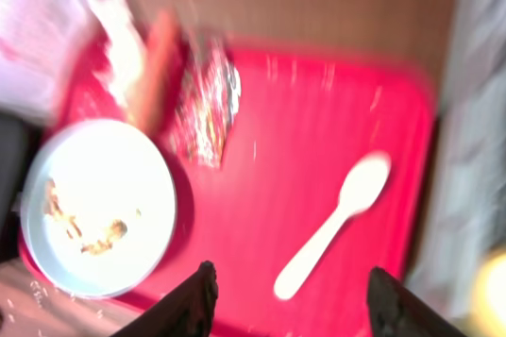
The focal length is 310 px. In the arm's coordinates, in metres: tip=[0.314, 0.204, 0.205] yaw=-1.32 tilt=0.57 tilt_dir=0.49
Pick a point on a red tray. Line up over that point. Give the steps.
Red tray: pixel (328, 109)
Spot straight below the gripper: (324, 230)
Offset right in the image ≈ 0.005 m
Offset up in the image ≈ 0.124 m
Image right, in the arm's axes = (cos(yaw), sin(yaw)) = (cos(-1.32), sin(-1.32)) = (0.248, -0.969)
Image up, in the arm's axes = (-sin(yaw), cos(yaw)) = (0.969, 0.248)
Move = offset right × image right + offset up × image up = 0.005 × (0.248, -0.969) + 0.124 × (0.969, 0.248) = (0.121, 0.026) m
Target = tip + move = (0.314, 0.204) + (0.121, 0.026) = (0.435, 0.230) m
Distance to move = √(0.121² + 0.026²) = 0.124 m
Lined up before the move (within 0.02 m)? 0.124 ≥ 0.02, so no
